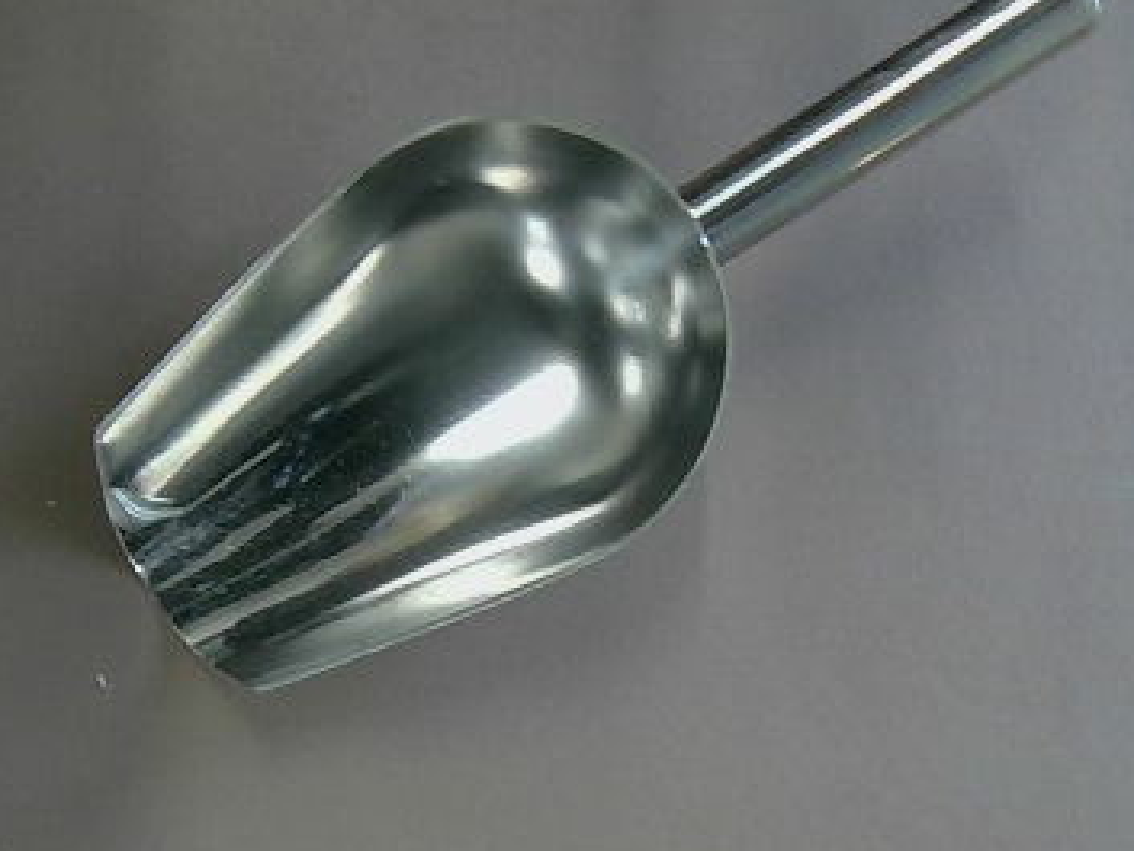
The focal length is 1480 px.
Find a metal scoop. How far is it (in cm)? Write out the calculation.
Pixel: (435, 403)
Edge pixels: (472, 123), (719, 402)
Span in pixels = sqrt((719 - 472)^2 + (402 - 123)^2) = 373 px
Physical span: about 7.9 cm
Distance from the camera = focal length * physical span / span in pixels = 1480 * 7.9 / 373 = 31.3 cm
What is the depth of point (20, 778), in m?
0.35
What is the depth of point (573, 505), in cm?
33.1
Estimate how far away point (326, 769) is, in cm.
35.3
